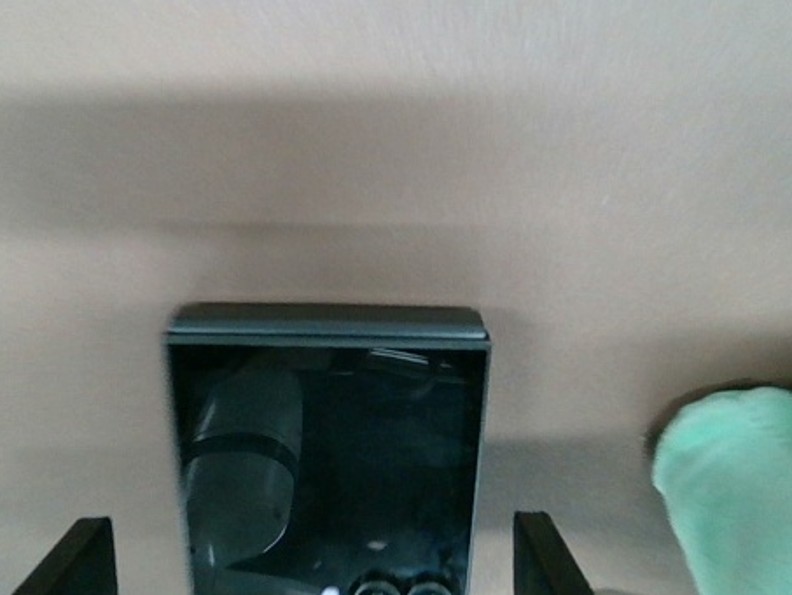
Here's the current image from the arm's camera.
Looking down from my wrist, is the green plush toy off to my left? no
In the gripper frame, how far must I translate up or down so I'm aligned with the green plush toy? up 2.1 cm
